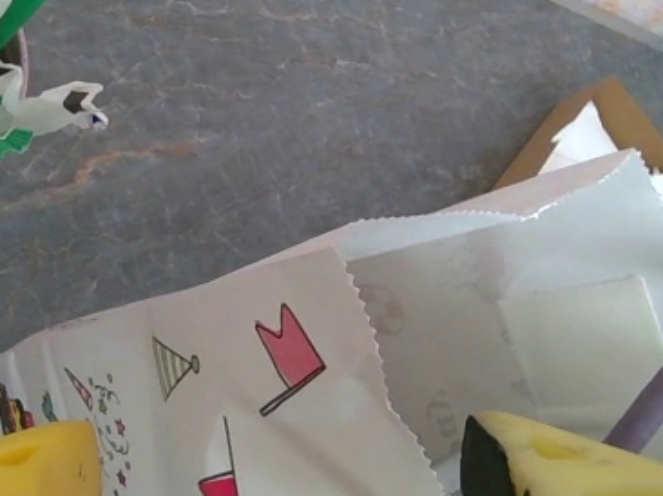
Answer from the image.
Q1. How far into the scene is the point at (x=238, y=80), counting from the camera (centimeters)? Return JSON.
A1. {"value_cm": 46.4}

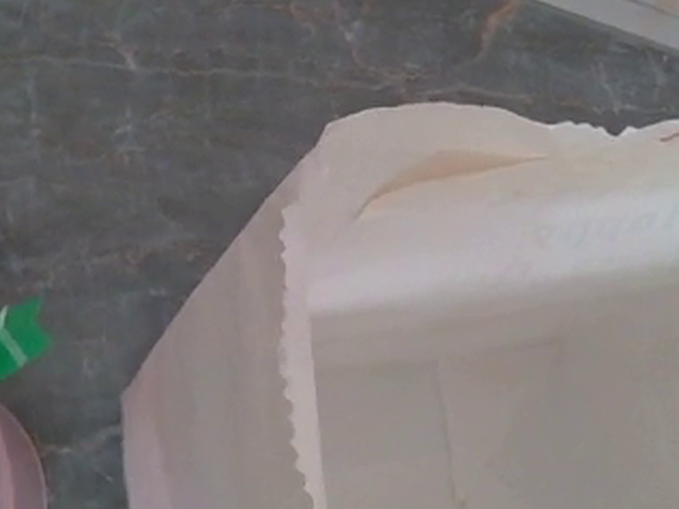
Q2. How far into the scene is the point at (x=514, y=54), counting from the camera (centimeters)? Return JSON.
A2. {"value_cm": 45.0}

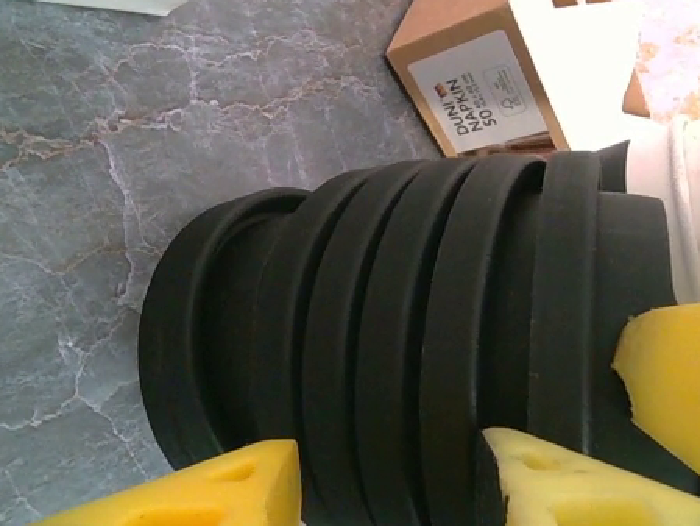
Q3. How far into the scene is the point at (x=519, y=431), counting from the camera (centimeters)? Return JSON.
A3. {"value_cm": 9.5}

